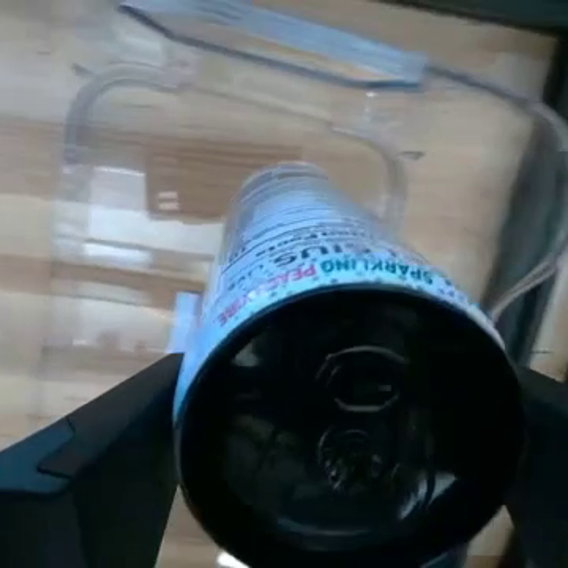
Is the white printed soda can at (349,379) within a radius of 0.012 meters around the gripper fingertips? No.
